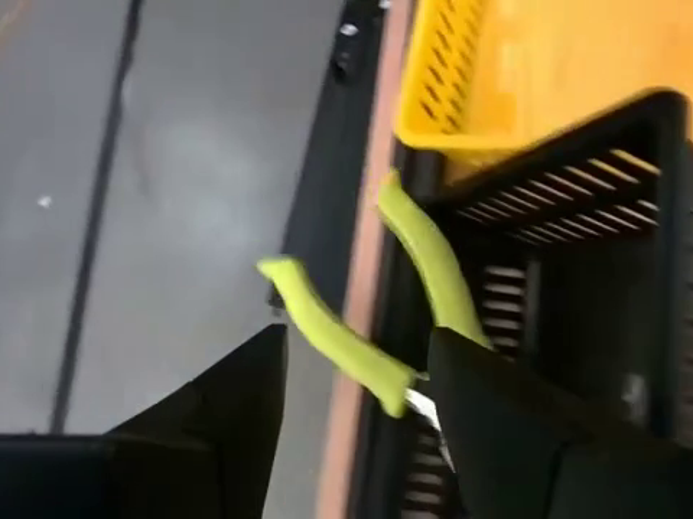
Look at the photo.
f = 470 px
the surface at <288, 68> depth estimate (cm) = 128.7
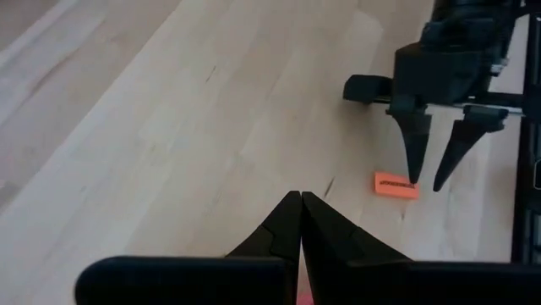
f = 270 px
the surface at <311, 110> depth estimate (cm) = 31.4
